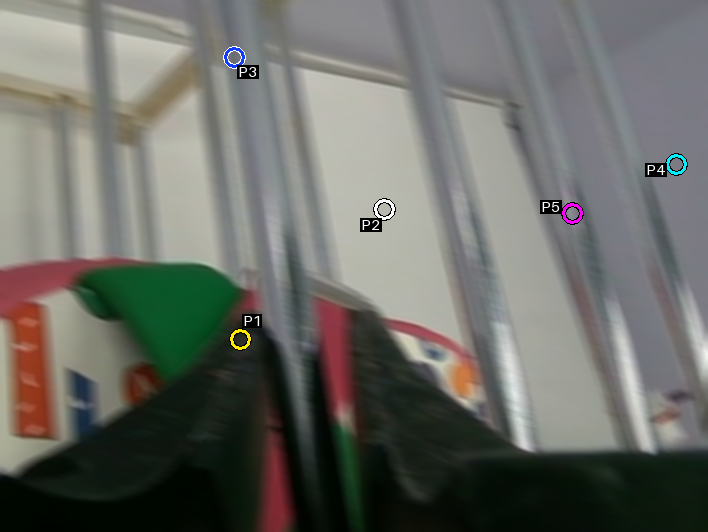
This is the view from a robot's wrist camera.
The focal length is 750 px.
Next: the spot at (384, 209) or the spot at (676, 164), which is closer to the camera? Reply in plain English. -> The spot at (384, 209) is closer.
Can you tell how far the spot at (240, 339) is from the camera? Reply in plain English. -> 12.1 centimeters.
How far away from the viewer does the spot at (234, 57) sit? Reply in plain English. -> Somewhere near 14.6 centimeters.
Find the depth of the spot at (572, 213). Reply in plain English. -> The spot at (572, 213) sits about 21.7 centimeters away.
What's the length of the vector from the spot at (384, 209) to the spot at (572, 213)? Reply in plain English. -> Around 51.5 centimeters, point to point.
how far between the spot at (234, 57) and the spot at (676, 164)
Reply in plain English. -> Looks like 85.8 centimeters.
